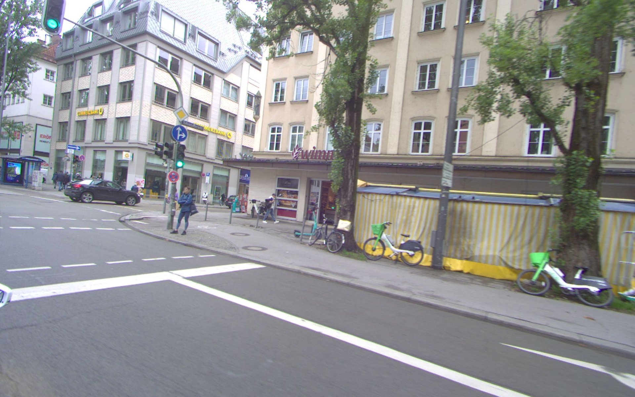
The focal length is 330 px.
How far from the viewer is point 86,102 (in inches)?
1435

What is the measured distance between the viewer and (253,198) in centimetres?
2235

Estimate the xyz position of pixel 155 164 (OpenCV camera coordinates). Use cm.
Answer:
(-1615, -411, 3222)

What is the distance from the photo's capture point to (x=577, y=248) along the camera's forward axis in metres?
7.67

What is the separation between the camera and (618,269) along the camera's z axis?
7.98m

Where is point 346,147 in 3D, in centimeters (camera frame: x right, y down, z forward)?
(92, -192, 1086)

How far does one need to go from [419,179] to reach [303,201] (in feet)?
23.5

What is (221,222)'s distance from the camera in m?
17.4

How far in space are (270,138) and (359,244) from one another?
1289 cm

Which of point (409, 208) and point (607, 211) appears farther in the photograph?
point (409, 208)

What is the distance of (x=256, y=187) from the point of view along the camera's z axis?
876 inches

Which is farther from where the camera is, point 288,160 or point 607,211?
point 288,160

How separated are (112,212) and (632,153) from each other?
906 inches

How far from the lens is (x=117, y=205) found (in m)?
21.5

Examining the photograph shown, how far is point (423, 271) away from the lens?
8.92 m

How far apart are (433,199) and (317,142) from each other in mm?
10964

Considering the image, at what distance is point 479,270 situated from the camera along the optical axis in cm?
901

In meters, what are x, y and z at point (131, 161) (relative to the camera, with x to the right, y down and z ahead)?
(-17.57, -4.15, 30.62)

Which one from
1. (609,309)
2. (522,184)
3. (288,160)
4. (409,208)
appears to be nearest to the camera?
(609,309)

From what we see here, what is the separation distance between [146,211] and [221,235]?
981 cm

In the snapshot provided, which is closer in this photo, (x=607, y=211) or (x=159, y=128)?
(x=607, y=211)

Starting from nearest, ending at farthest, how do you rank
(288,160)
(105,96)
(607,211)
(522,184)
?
(607,211), (522,184), (288,160), (105,96)

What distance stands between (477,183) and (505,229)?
22.4 ft
